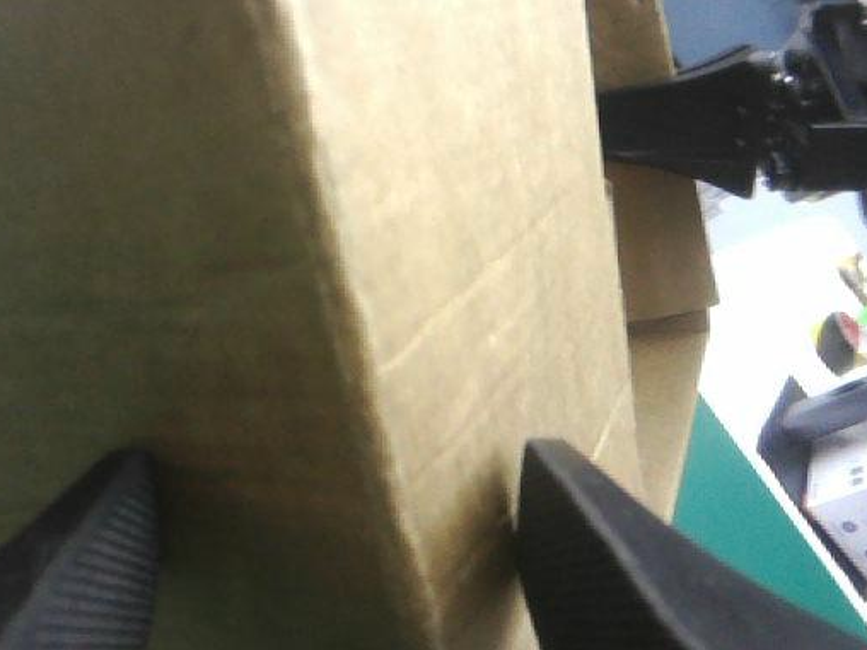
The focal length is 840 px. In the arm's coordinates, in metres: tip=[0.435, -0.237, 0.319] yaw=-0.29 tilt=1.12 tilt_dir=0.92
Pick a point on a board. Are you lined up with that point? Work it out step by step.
Board: at (302, 256)
Spot straight below the gripper: (340, 503)
Gap right in the image ≈ -0.028 m
Gap up in the image ≈ 0.010 m
Image right, in the arm's axes = (cos(yaw), sin(yaw)) = (cos(-0.29), sin(-0.29)) = (0.958, -0.286)
Image up, in the arm's axes = (-sin(yaw), cos(yaw)) = (0.286, 0.958)
Move = gap right * image right + gap up * image up = -0.028 * (0.958, -0.286) + 0.010 * (0.286, 0.958) = (-0.024, 0.018) m
Target = tip + move = (0.435, -0.237) + (-0.024, 0.018) = (0.411, -0.219) m
Distance to move = sqrt((-0.024)^2 + 0.018^2) = 0.030 m
Lined up (within 0.02 m)? 0.030 >= 0.02, so no
